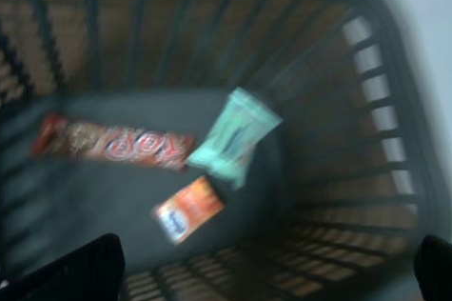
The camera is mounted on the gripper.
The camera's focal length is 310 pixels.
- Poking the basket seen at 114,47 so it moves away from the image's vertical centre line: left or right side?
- Right
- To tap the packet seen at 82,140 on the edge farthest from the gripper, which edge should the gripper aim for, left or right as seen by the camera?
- Left
